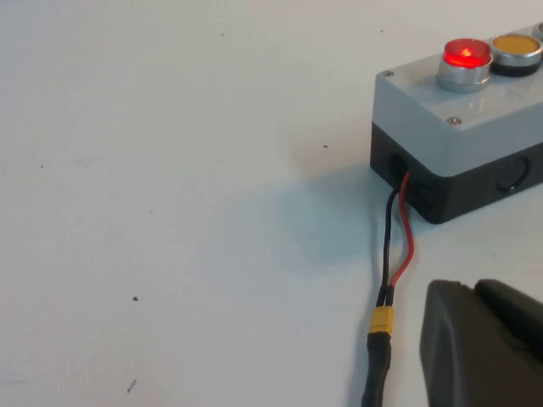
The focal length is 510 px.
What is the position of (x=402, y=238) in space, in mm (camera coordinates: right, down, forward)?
(72, 17, 290)

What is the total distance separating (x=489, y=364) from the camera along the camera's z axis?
3.16 inches

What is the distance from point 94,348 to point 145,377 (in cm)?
3.4

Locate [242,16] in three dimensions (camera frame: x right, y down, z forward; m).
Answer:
(-0.033, -0.205, 0.553)

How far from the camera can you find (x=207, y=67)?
0.473 metres

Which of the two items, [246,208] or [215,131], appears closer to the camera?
[246,208]

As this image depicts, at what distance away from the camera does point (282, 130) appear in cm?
38.4

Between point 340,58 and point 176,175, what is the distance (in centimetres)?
19.7

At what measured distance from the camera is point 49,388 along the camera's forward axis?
0.798 ft

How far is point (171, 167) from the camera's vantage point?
364 millimetres

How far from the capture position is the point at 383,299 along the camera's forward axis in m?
0.258

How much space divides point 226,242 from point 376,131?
11.1cm

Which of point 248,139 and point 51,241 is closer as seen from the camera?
point 51,241

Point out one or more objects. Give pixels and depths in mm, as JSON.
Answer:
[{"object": "yellow connector", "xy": [380, 321], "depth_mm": 244}, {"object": "box", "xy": [475, 128], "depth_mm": 250}]

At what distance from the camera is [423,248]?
282 mm

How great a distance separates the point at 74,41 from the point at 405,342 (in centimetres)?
48.0

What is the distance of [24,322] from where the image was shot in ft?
0.900

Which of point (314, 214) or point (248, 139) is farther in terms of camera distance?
point (248, 139)
